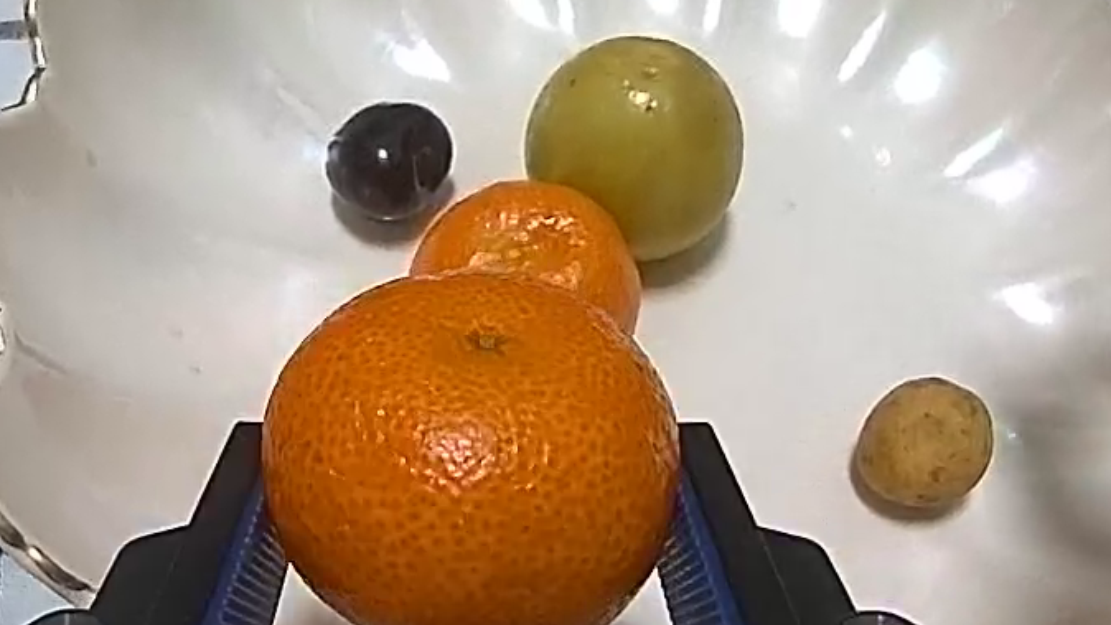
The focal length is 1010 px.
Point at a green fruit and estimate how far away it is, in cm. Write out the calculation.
Pixel: (632, 121)
Edges: (557, 71), (728, 203)
Span in pixels = sqrt((728 - 557)**2 + (203 - 71)**2) = 216 px
Real span ~ 4.5 cm
Depth = focal length * real span / span in pixels = 1010 * 4.5 / 216 = 21.0 cm
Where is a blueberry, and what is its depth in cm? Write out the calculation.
Pixel: (394, 150)
Edges: (327, 162), (450, 162)
Span in pixels = 450 - 327 = 123 px
Real span ~ 2.7 cm
Depth = focal length * real span / span in pixels = 1010 * 2.7 / 123 = 22.2 cm
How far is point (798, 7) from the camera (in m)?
0.268
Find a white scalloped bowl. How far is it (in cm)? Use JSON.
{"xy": [961, 195], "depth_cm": 23.6}
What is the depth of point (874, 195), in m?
0.240
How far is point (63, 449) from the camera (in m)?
0.141
